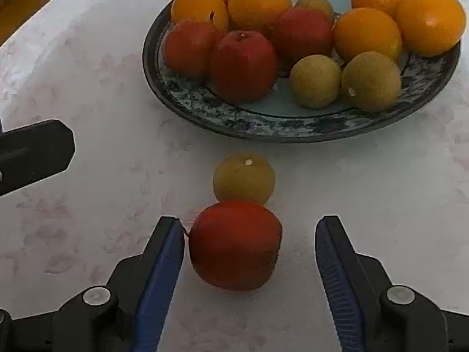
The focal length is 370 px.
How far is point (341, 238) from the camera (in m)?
0.101
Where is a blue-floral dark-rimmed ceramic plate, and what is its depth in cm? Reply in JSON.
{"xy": [275, 119], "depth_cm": 16.7}
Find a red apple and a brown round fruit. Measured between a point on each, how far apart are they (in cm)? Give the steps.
Red apple: at (242, 59), depth ≈ 15.8 cm
Brown round fruit: at (245, 176), depth ≈ 13.3 cm
Gap in the image plane ≈ 4.7 cm
Depth gap = 15.8 − 13.3 = 2.5 cm
Distance = √(gap in the image plane² + depth gap²) = √(4.7² + 2.5²) = 5.3 cm
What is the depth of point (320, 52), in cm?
16.7
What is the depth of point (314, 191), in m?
0.148
